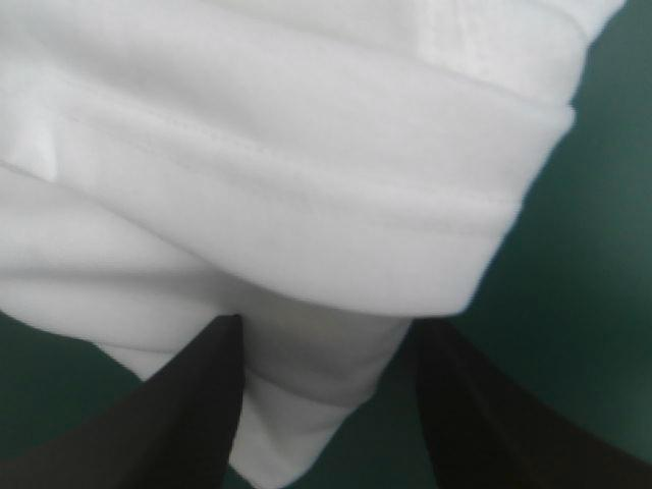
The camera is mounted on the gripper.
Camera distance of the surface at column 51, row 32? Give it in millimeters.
Close to 104 millimeters.
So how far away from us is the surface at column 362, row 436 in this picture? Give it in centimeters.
Roughly 14.1 centimeters.
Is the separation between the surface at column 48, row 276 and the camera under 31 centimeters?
yes
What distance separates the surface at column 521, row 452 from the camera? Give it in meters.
That's 0.068 meters.
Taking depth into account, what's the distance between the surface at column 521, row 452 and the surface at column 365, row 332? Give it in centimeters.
4.5 centimeters or so.
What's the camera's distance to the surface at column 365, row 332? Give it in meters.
Maybe 0.109 meters.
